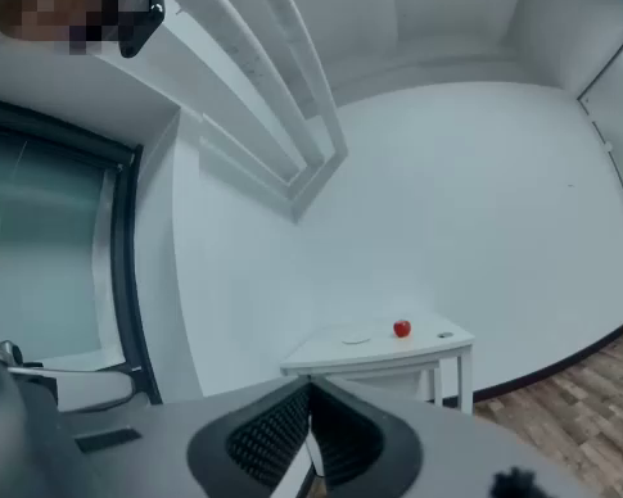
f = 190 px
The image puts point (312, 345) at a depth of 36.4 inches.
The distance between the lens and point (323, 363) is 26.9 inches.
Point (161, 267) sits 18.4 inches from the camera.
